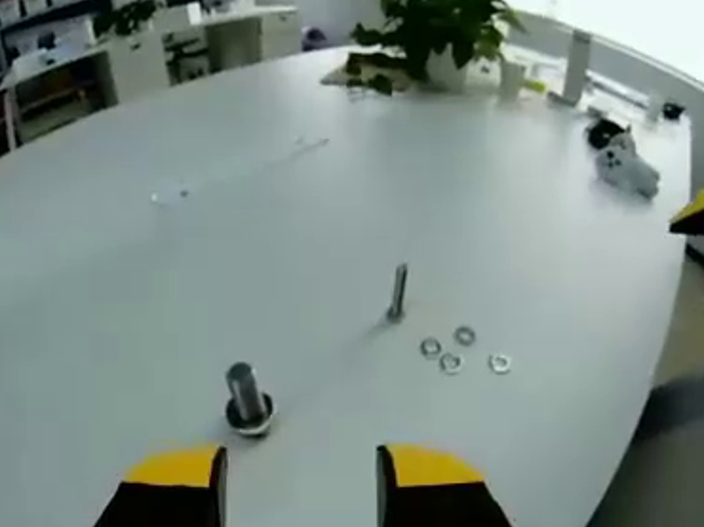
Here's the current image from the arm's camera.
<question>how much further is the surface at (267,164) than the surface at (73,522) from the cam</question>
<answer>39.0 centimetres.</answer>
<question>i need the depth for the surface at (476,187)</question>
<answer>55.3 centimetres.</answer>
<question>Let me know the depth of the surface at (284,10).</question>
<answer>274.6 centimetres.</answer>
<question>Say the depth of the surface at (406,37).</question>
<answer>79.7 centimetres.</answer>
